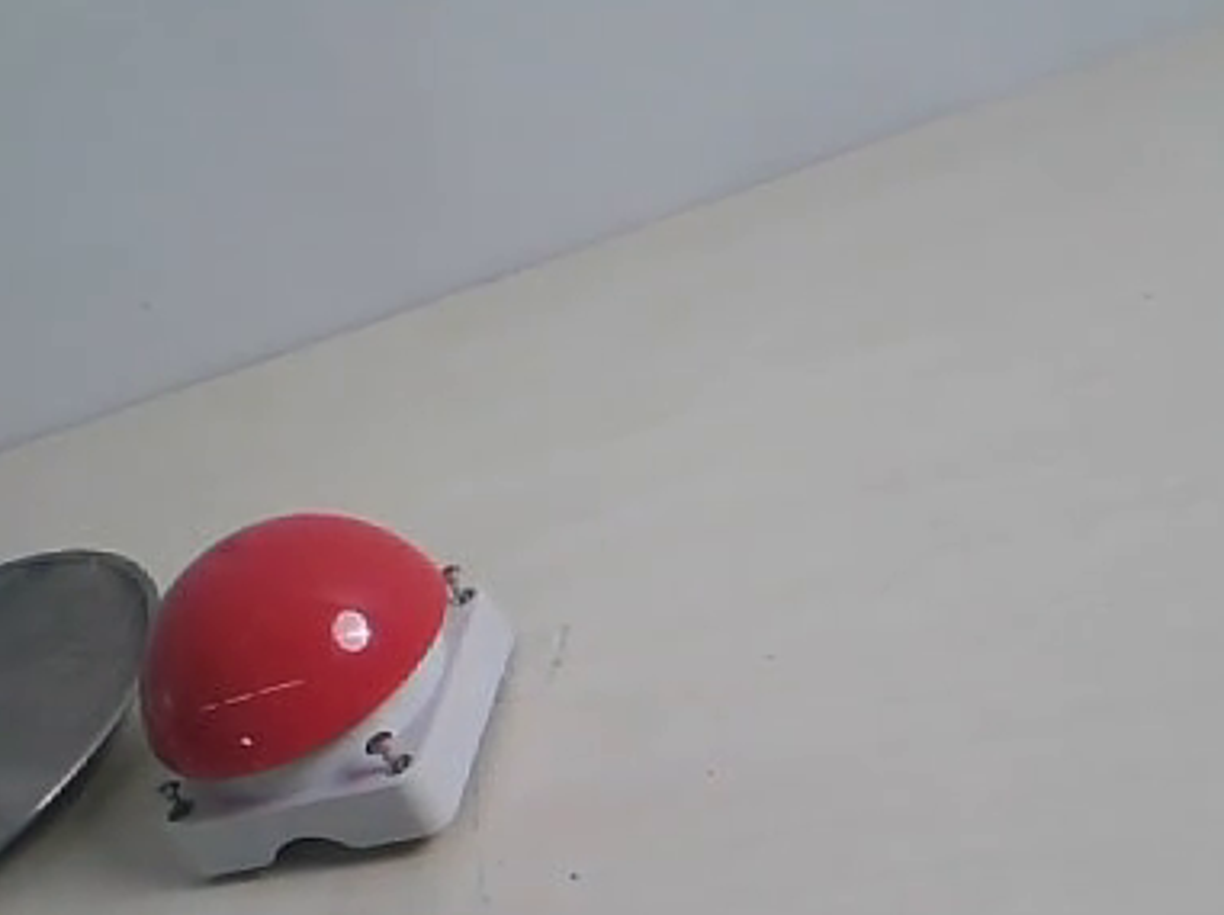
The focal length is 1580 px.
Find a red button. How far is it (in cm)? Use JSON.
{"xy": [303, 618], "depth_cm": 41.1}
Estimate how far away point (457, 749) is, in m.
0.420
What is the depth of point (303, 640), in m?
0.409
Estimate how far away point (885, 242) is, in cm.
57.9
